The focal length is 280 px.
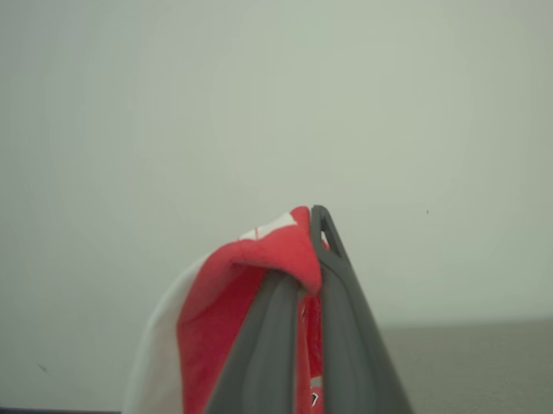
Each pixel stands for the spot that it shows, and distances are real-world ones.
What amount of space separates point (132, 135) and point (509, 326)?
878 millimetres

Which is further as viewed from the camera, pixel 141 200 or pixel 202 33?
pixel 141 200

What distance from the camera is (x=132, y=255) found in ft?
1.954

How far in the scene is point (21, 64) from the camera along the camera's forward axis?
0.491 meters

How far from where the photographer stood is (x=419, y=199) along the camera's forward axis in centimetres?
55.5

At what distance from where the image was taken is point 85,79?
49.9 cm

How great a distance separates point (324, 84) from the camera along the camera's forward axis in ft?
1.637

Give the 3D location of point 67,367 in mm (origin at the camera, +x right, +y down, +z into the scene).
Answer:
(-486, 373, 678)

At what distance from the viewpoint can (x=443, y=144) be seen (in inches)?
20.69

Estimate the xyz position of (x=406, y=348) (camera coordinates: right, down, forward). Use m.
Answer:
(0.244, 0.266, 0.519)

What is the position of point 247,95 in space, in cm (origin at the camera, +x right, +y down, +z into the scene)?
(-4.9, -19.6, 50.6)

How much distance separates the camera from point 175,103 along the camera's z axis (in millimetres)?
511

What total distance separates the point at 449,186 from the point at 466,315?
324mm

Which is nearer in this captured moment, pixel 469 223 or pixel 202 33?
pixel 202 33

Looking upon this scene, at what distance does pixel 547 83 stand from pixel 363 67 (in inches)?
14.29

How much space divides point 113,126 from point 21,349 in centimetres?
57.3

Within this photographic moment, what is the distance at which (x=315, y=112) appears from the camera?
1.681 ft

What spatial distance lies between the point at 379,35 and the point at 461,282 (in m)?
0.539

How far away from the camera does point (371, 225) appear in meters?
0.571

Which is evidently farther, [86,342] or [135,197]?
[86,342]

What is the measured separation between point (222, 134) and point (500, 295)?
2.321 ft
